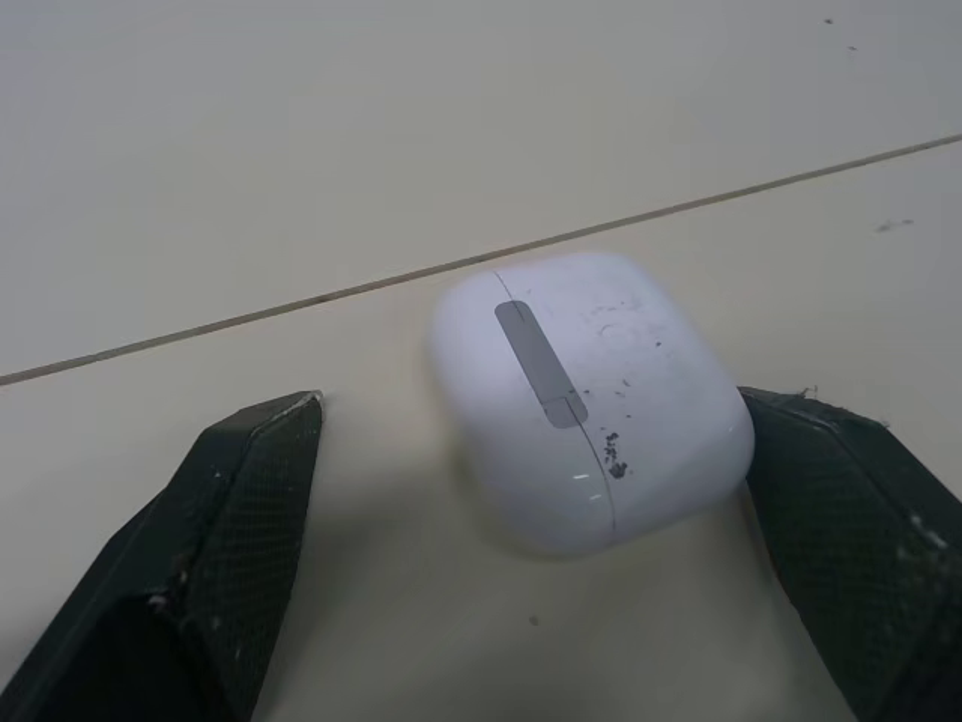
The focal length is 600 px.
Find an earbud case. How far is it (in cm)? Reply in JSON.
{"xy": [585, 397], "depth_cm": 8.5}
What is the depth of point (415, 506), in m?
0.097
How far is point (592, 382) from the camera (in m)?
0.087
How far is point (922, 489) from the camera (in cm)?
6.3
